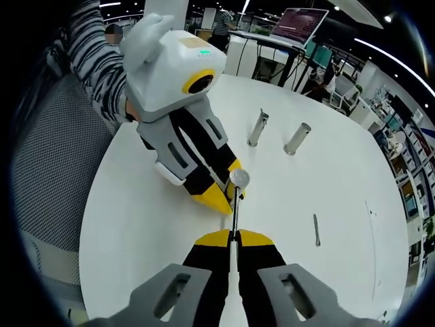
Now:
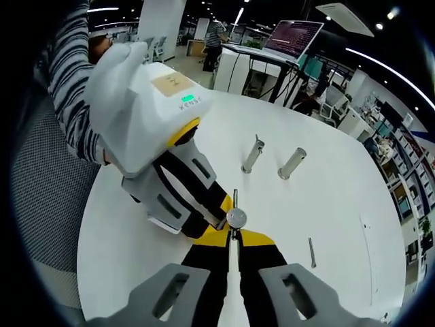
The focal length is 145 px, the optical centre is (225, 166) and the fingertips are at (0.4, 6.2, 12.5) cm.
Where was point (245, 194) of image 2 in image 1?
[250, 165]
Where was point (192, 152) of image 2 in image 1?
[207, 113]
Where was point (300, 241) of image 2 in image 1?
[304, 217]
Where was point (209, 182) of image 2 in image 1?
[220, 143]
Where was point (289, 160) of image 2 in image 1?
[294, 135]
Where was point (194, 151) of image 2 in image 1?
[208, 112]
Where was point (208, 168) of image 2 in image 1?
[220, 130]
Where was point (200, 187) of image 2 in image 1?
[210, 146]
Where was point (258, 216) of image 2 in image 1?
[262, 188]
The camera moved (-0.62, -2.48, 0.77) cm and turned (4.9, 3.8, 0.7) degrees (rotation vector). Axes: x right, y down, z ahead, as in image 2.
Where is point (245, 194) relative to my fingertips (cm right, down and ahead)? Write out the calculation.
Match in image 1: (250, 165)
Lens distortion: small
With the camera's turn undone = (250, 165) rotated by (-4.9, -3.8, -0.7) degrees = (240, 177)
Parallax in y = 177 - 194 = -17 px
Pixels from centre = 177 - 166 = 11 px
Depth = (focal length * move down - pixels from centre * move ahead) / parallax = (145 * (-2.48) - 11 * 0.77) / (-17) = (-359.6 - 8.47) / (-17) = -368.07 / (-17) = 21.7 cm
Right of the camera = (x - centre x) * depth / focal length = (245 - 225) * 21.7 / 145 = 3.0 cm
Down from the camera = (y - centre y) * depth / focal length = (194 - 166) * 21.7 / 145 = 4.2 cm
Offset = (right, down, depth) - fingertips = (3.0, 4.2, 21.7) - (0.4, 6.2, 12.5) = (2.6, -2.0, 9.2) cm
Would the fingertips close on that exact spot? no
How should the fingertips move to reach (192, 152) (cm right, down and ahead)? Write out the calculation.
Match in image 1: (207, 113)
Lens distortion: too large to triangulate
Estimated depth ~ 14.5 cm
Right of the camera = (x - centre x) * depth / focal length = (192 - 225) * 14.5 / 145 = -3.3 cm
Down from the camera = (y - centre y) * depth / focal length = (152 - 166) * 14.5 / 145 = -1.4 cm
Offset = (right, down, depth) - fingertips = (-3.3, -1.4, 14.5) - (0.4, 6.2, 12.5) = (-3.7, -7.6, 2.0) cm
Would the fingertips close on that exact spot? no
